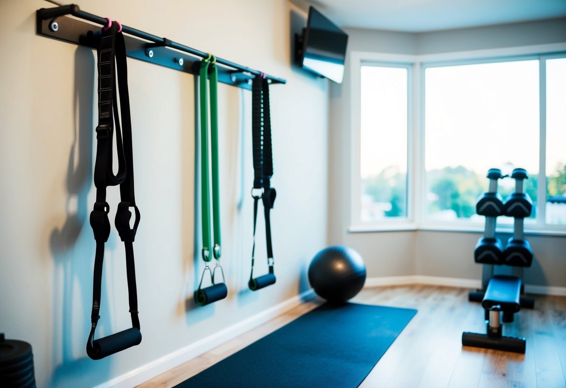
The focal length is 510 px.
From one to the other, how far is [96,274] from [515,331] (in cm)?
256

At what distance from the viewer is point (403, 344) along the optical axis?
9.66 feet

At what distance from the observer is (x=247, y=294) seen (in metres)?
3.22

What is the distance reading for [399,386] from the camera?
234 centimetres

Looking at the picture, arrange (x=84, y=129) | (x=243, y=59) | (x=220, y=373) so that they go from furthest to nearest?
(x=243, y=59) → (x=220, y=373) → (x=84, y=129)

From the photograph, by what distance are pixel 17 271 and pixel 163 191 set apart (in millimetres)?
811

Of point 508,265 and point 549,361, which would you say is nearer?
point 549,361

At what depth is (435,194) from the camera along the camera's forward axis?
477cm

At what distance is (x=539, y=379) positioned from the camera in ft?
7.95

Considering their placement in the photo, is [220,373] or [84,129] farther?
[220,373]

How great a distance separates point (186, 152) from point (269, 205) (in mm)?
733

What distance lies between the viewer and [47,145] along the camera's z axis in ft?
6.21

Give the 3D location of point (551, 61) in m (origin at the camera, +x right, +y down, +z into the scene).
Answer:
(2.28, -1.13, 4.36)

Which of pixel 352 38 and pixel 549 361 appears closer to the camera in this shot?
pixel 549 361

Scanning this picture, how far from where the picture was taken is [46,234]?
1893 mm

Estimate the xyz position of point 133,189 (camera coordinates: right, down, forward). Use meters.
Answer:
(-0.61, -0.02, 2.08)

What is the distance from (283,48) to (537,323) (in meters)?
2.54

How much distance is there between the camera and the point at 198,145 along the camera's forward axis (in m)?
2.70

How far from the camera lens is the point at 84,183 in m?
2.04

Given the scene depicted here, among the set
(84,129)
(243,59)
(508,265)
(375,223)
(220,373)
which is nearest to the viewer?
(84,129)

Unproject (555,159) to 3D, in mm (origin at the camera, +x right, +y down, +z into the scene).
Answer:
(2317, -296, 4359)

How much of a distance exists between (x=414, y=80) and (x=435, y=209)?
121 cm

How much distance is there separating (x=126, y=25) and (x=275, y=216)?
5.66 ft
